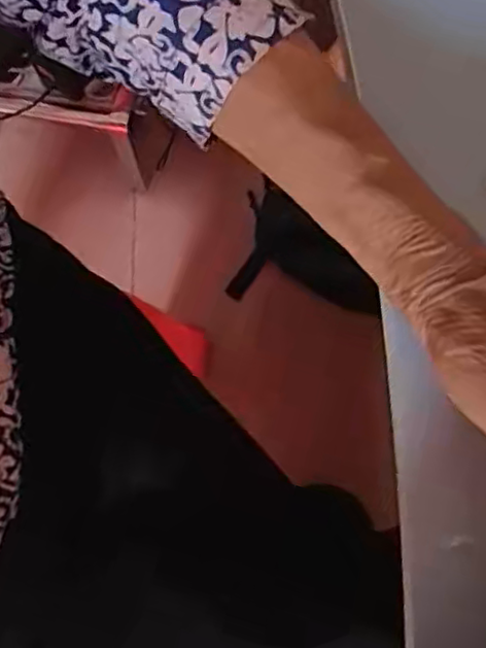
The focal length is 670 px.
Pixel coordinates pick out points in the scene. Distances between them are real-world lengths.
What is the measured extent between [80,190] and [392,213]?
2.996ft

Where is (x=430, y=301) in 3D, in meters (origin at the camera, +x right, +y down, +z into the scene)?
(0.060, -0.009, 0.216)

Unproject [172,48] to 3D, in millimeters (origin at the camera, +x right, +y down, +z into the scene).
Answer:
(-27, -107, 243)

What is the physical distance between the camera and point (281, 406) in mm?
1016

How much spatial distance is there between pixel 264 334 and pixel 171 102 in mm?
766

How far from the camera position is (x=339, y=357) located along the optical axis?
0.984 metres

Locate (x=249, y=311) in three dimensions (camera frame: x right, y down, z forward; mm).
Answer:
(10, -28, 1029)

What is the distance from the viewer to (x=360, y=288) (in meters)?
0.959

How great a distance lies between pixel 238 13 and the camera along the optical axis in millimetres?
235

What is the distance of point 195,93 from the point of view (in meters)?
0.253

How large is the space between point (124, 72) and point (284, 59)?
7.8 cm

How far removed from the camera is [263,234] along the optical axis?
995mm

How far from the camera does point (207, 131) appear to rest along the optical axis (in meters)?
0.273

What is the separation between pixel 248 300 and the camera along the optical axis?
1.028 meters

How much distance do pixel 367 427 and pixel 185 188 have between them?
44.0cm

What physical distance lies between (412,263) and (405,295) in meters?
0.012

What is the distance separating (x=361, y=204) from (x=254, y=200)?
0.770m

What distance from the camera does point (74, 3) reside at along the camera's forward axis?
255 mm
